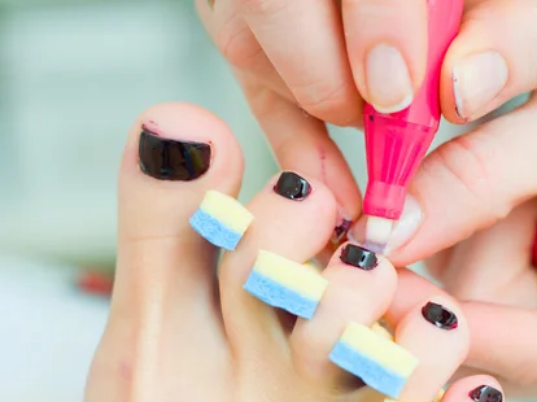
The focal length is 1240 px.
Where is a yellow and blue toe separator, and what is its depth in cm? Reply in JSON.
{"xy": [374, 359], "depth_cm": 24.3}
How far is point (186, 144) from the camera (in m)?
0.256
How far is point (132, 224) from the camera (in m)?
0.267
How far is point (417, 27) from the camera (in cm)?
22.1
